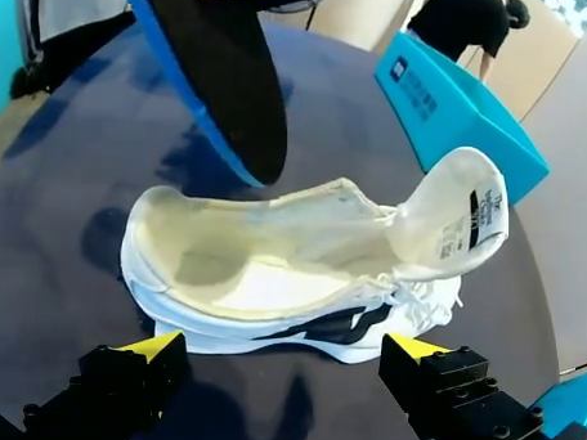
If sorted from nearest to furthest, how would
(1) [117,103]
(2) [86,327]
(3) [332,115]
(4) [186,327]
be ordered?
(4) [186,327]
(2) [86,327]
(1) [117,103]
(3) [332,115]

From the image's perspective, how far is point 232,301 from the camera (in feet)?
0.563

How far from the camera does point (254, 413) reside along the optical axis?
164 mm

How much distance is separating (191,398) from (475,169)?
0.238 meters

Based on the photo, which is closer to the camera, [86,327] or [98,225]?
[86,327]

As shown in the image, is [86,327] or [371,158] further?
[371,158]

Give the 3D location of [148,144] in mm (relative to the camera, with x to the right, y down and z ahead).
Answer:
(-167, -90, 274)

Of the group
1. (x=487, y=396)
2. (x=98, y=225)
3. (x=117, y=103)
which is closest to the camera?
(x=487, y=396)

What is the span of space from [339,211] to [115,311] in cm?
18.6

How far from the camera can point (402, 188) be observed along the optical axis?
1.181ft

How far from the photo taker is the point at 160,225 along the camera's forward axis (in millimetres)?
116

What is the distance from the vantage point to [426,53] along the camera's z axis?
52.5cm

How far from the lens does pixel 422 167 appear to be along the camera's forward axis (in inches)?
16.16

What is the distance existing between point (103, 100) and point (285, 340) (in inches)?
15.58

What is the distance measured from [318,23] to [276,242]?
1.903 meters

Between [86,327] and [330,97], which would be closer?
[86,327]

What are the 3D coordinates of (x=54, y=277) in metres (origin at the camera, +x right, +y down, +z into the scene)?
(-0.209, 0.046, 0.165)

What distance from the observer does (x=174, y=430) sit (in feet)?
0.457

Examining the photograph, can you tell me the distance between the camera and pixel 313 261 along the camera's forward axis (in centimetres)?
20.3

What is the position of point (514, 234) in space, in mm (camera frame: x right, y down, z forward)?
(460, 21, 426)

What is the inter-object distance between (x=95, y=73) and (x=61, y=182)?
0.867 feet

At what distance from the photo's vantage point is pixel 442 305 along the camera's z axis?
0.208 m

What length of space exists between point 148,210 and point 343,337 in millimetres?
146
